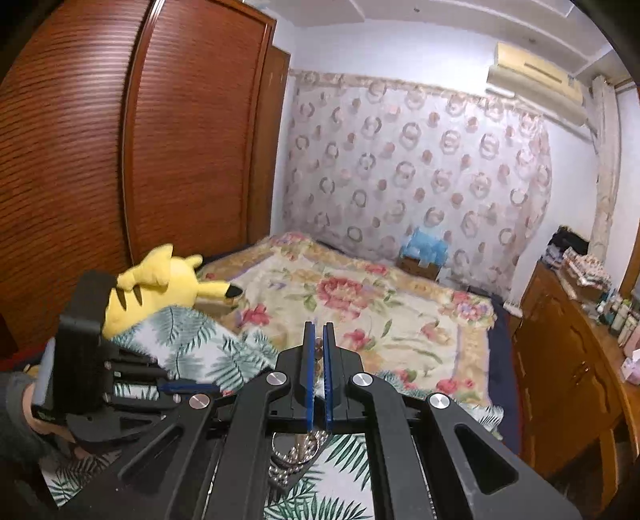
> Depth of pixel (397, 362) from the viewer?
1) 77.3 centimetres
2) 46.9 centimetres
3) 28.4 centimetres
1
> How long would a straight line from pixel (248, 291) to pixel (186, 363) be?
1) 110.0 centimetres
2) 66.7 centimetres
2
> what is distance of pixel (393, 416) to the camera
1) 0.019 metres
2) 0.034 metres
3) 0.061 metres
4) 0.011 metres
3
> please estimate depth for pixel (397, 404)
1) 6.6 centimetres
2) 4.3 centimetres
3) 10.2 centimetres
1
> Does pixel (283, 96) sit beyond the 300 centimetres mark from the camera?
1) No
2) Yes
1
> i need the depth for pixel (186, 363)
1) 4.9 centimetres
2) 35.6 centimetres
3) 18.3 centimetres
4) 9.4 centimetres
2
